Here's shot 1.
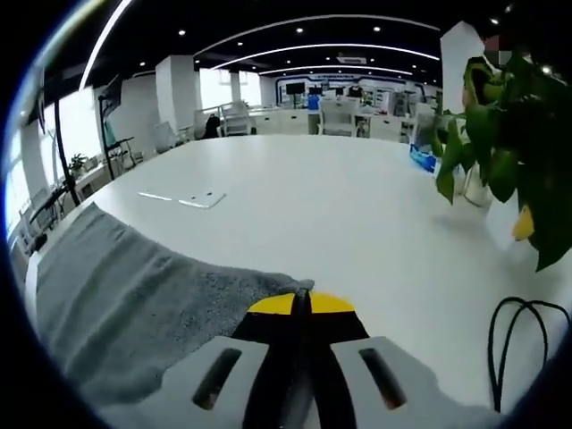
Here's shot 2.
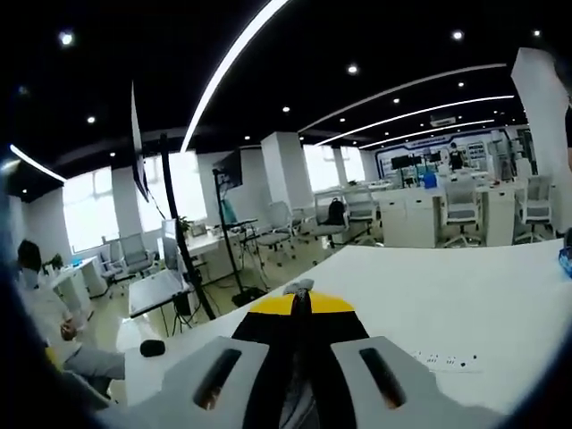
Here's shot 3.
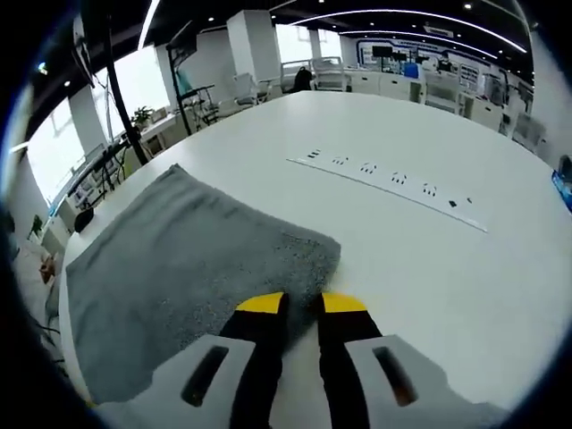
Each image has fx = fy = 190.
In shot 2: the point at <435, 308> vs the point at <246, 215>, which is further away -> The point at <246, 215>.
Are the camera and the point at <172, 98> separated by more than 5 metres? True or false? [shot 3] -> False.
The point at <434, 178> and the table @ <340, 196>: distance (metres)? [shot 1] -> Approximately 0.261 metres.
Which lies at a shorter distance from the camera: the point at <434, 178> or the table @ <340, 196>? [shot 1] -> The table @ <340, 196>.
